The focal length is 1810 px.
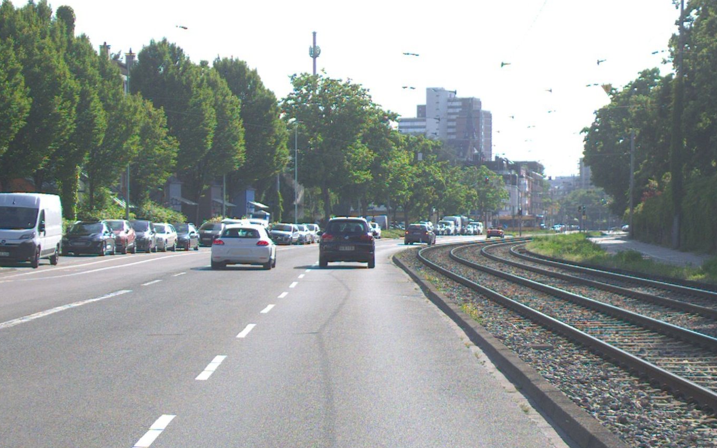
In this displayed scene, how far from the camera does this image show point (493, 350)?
21492 millimetres

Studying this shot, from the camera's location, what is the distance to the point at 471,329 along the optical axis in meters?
25.2

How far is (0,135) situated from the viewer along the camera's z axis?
70.0 m

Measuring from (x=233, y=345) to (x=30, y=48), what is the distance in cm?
5152

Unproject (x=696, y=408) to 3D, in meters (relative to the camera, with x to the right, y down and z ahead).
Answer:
(2.86, 1.55, 15.29)

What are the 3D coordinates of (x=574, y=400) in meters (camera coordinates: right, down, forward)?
(1.73, 1.41, 14.50)

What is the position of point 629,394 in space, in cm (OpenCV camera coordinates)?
(243, 152, 1619)

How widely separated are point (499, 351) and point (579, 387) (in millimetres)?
4851

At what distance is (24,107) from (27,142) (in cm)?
809

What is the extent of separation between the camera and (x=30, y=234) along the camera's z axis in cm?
6066

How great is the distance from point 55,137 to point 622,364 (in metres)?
61.7

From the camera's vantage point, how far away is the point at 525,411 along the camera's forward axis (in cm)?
1483

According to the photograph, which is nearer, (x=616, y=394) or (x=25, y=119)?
(x=616, y=394)

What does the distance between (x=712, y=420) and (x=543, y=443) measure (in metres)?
2.20

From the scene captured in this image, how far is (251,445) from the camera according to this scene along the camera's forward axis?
12378 millimetres

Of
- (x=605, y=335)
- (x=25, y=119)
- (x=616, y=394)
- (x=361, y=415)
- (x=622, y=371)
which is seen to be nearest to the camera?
(x=361, y=415)

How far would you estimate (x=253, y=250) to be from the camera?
53.2m

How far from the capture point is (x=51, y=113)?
258ft

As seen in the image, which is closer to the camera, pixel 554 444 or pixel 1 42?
pixel 554 444

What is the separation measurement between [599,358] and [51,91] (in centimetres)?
6055

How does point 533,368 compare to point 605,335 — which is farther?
point 605,335

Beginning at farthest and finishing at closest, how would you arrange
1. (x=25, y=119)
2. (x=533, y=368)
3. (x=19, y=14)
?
(x=19, y=14) > (x=25, y=119) > (x=533, y=368)

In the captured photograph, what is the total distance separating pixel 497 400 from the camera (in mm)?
15663
